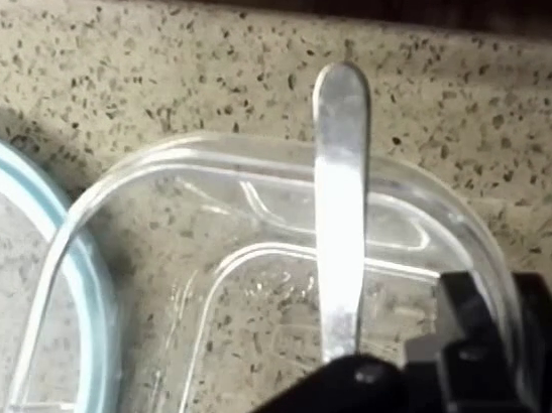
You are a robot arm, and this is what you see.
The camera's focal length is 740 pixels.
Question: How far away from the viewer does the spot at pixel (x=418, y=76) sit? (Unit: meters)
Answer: 0.254 meters.

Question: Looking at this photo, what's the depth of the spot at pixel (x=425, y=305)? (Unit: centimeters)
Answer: 23.7 centimeters.

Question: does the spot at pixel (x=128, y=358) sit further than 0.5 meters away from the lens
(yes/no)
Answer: No.

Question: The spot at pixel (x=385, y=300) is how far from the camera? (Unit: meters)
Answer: 0.242 meters.

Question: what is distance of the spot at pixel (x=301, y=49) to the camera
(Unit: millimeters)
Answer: 271 millimeters.

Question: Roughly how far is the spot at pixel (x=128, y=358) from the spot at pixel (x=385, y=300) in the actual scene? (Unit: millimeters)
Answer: 96 millimeters.

